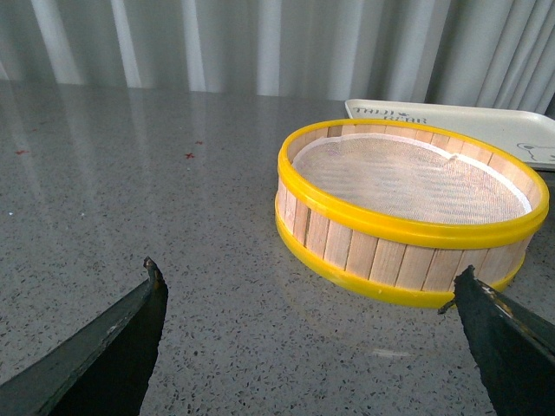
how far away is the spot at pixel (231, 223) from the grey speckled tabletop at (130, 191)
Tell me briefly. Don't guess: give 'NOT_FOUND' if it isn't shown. Looks like 4.9 inches.
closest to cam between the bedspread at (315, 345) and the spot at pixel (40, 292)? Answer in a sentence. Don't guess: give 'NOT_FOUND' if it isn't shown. NOT_FOUND
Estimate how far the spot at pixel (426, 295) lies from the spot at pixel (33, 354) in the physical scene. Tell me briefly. Approximately 9.7 inches.
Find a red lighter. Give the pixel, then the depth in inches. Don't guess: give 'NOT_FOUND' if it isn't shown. NOT_FOUND
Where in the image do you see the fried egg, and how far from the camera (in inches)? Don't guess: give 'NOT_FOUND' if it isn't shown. NOT_FOUND
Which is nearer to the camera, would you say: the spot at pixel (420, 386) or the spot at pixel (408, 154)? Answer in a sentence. It's the spot at pixel (420, 386).
